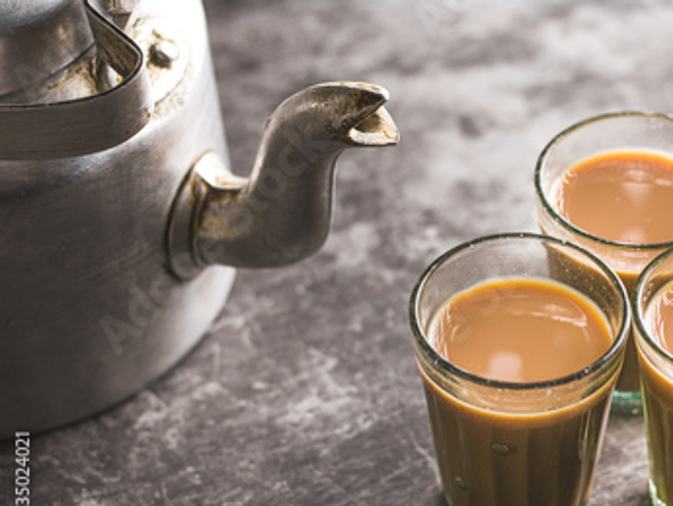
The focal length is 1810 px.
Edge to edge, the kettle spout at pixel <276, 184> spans 45 mm.
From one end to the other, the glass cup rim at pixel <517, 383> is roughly 64 mm.
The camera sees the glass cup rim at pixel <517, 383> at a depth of 513 mm.
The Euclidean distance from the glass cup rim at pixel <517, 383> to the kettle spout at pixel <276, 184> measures 111 mm.
